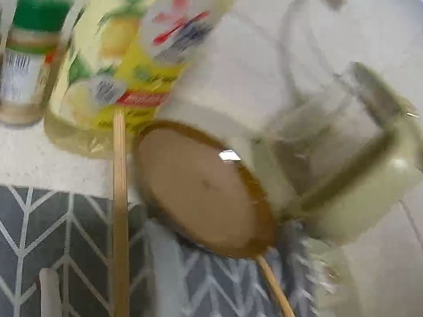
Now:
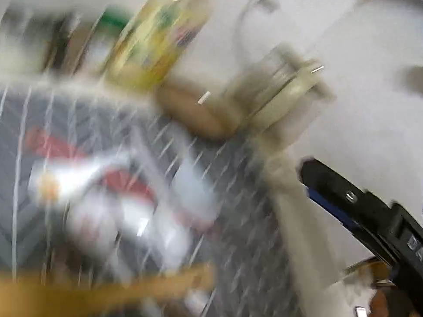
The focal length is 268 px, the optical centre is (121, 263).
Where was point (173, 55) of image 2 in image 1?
[168, 72]
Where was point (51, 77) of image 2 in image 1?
out of view
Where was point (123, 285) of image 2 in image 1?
out of view
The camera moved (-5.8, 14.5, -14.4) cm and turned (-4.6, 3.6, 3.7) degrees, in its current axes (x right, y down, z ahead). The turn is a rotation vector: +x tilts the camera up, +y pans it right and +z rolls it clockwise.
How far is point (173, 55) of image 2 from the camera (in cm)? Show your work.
Same point in image 1: (168, 72)
Lens distortion: too large to triangulate
Depth by eye ≈ 27.7 cm
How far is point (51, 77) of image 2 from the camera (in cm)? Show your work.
Same point in image 1: out of view, so can't triangulate
Depth by eye ≈ 28.7 cm
